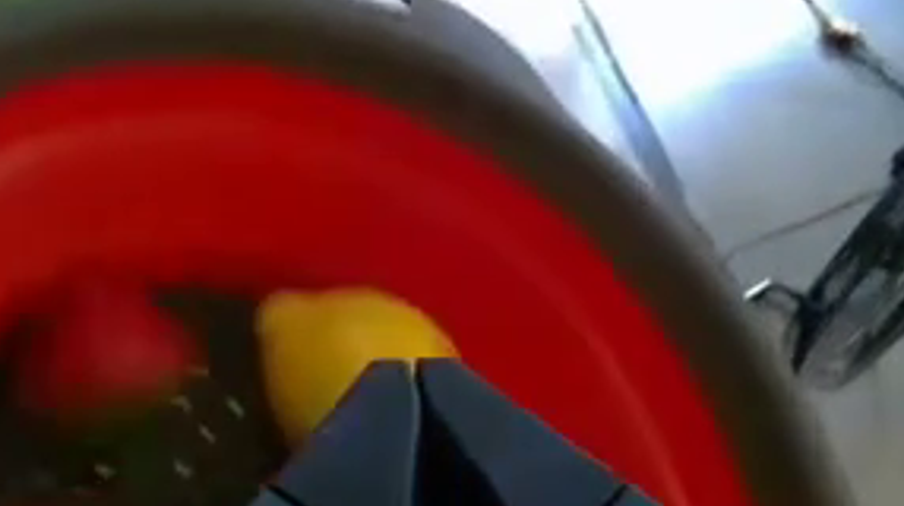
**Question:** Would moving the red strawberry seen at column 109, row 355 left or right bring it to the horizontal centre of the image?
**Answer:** Right.

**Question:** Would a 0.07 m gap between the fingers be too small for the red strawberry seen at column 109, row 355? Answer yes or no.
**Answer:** No.

